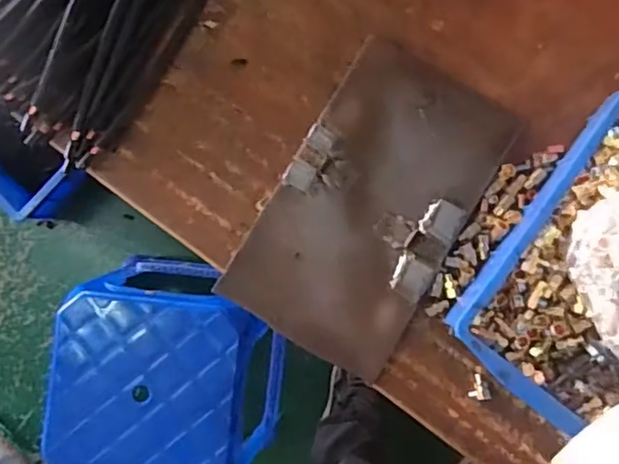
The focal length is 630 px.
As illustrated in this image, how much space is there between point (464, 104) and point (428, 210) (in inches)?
4.25

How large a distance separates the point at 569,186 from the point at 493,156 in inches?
3.40

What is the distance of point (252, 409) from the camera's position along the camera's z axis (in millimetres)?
1201

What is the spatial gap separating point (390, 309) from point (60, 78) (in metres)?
0.40

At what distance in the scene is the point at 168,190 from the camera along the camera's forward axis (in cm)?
65.2

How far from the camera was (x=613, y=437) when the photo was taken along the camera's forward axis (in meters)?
0.38

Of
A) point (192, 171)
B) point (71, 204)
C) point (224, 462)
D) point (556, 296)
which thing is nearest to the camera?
point (556, 296)

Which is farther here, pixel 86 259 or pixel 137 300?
pixel 86 259

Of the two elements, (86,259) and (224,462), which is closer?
(224,462)

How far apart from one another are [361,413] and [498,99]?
2.592 ft

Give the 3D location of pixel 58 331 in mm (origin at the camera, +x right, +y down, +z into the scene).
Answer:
(-385, 153, 950)

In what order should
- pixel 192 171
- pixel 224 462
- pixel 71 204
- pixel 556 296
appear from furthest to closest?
pixel 71 204 → pixel 224 462 → pixel 192 171 → pixel 556 296

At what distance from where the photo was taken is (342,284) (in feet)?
2.03

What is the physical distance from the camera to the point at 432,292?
24.65 inches

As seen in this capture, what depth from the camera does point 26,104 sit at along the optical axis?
0.63 m

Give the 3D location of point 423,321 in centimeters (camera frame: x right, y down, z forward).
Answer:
(11.2, 8.8, 63.2)

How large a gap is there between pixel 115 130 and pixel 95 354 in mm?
453

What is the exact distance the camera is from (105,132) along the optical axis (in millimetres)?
636

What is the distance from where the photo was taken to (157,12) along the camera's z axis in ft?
2.09

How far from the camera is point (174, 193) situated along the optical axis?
0.65 metres

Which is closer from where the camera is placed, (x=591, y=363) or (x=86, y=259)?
(x=591, y=363)

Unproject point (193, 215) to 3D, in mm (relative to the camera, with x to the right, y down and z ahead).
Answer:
(-121, -18, 652)

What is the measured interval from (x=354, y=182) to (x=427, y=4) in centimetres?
19.9
